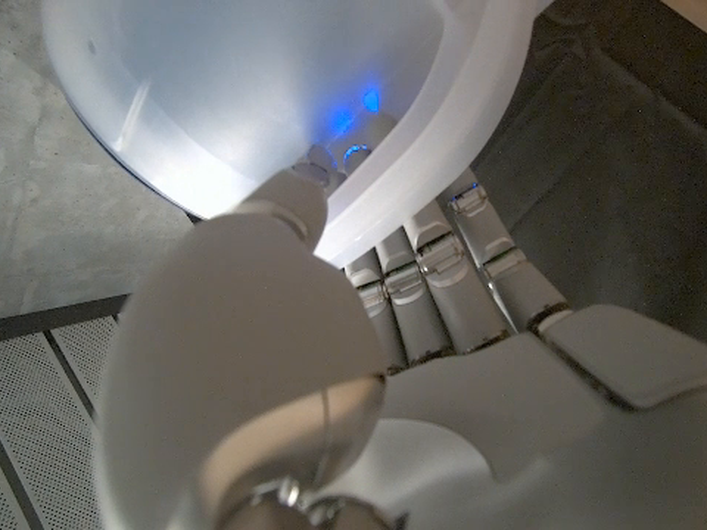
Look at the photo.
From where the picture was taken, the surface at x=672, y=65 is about 37 centimeters away.
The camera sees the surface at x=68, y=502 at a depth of 97 centimeters.
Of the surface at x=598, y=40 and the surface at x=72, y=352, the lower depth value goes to the surface at x=598, y=40.
